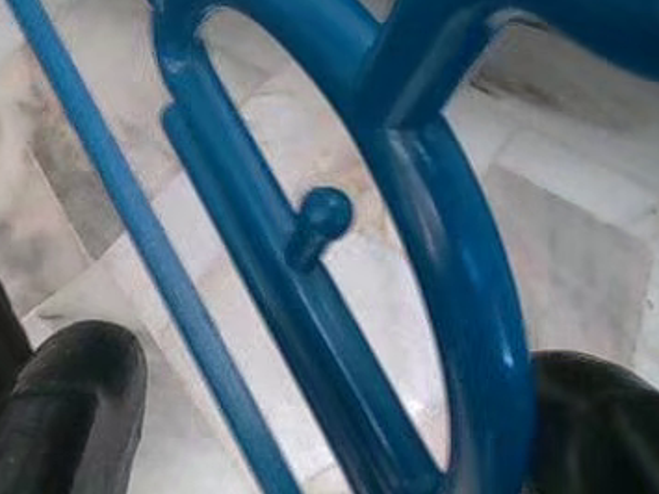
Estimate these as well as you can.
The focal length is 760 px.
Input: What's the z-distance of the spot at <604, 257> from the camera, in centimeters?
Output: About 99.1 centimeters from the camera.
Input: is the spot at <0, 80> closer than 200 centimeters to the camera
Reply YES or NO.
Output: YES
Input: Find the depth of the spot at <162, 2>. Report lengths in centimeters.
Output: The camera is 10.7 centimeters from the spot at <162, 2>.
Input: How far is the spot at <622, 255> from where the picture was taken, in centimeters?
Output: Estimated at 99.6 centimeters.
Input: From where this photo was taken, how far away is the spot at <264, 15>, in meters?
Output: 0.078 meters, roughly.
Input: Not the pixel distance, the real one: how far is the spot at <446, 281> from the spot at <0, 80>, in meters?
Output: Around 1.082 meters, point to point.
